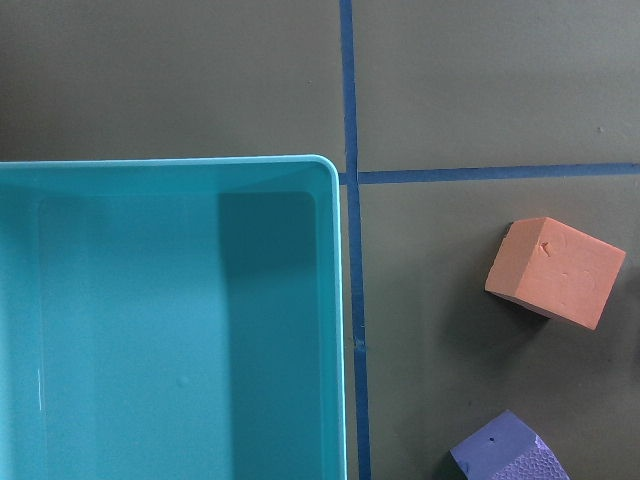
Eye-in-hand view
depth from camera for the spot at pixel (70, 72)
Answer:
Approximately 370 millimeters.
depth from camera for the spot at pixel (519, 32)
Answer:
Approximately 382 millimeters.
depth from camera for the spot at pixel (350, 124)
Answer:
Approximately 378 millimeters.
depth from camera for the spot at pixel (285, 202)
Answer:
Approximately 374 millimeters.
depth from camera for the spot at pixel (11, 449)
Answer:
Approximately 341 millimeters.
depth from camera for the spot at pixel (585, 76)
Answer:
Approximately 385 millimeters.
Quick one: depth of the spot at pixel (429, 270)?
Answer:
Approximately 381 millimeters.
